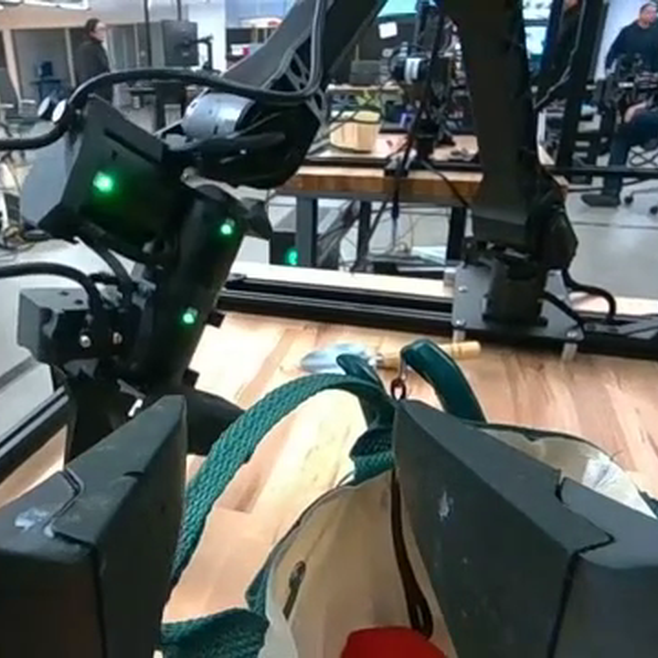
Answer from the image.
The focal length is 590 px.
With respect to the gripper, is the bag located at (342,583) located on the left or on the right? Answer in a sentence. That's right.
Along the approach axis, how far is the bag ahead of the jaws? Tell me briefly. 110 millimetres from the fingertips.
